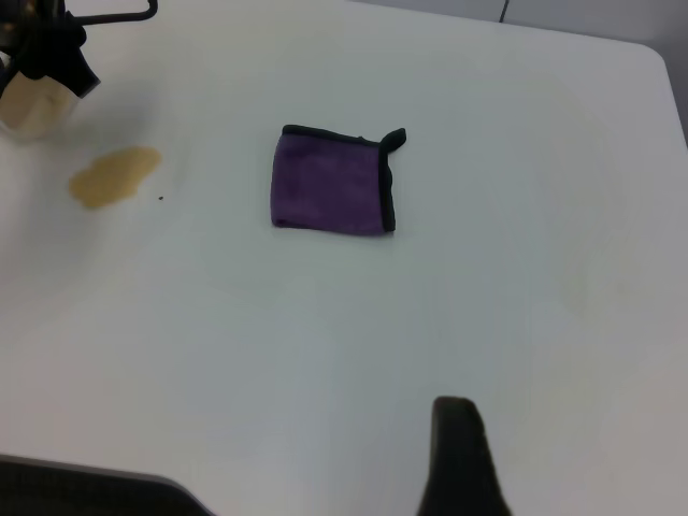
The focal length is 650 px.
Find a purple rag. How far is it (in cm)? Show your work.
Location: (329, 182)
Edge pixels: (272, 173), (392, 183)
Span in the image = √((392 - 272)² + (183 - 173)²) = 120 px
Physical span ≈ 11.2 cm
Depth = focal length × physical span / span in the image = 650 × 11.2 / 120 = 60.7 cm
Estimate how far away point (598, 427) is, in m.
0.506
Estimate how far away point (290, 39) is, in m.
0.732
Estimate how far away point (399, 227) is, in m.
0.599
